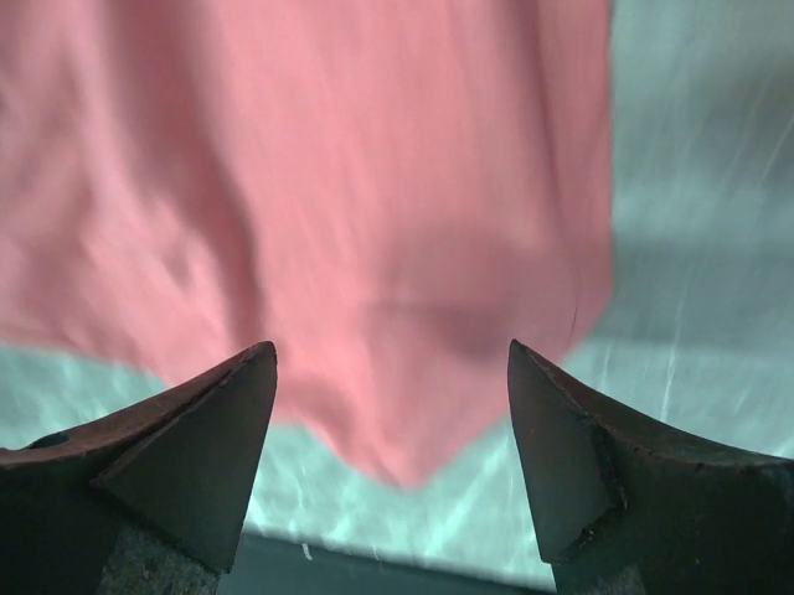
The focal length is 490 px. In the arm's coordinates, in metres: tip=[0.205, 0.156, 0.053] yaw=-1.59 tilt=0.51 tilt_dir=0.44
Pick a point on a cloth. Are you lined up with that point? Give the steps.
Cloth: at (362, 185)
Where the gripper would land: (423, 294)
Gap right in the image ~ -0.024 m
Gap up in the image ~ 0.042 m
Image right, in the arm's axes = (cos(yaw), sin(yaw)) = (cos(-1.59), sin(-1.59)) = (-0.019, -1.000)
Image up, in the arm's axes = (-sin(yaw), cos(yaw)) = (1.000, -0.019)
Move = gap right * image right + gap up * image up = -0.024 * (-0.019, -1.000) + 0.042 * (1.000, -0.019) = (0.042, 0.023) m
Target = tip + move = (0.205, 0.156) + (0.042, 0.023) = (0.247, 0.179) m
Length of the move = sqrt(0.042**2 + 0.023**2) = 0.048 m
Lined up (within 0.02 m)? 0.048 >= 0.02, so no
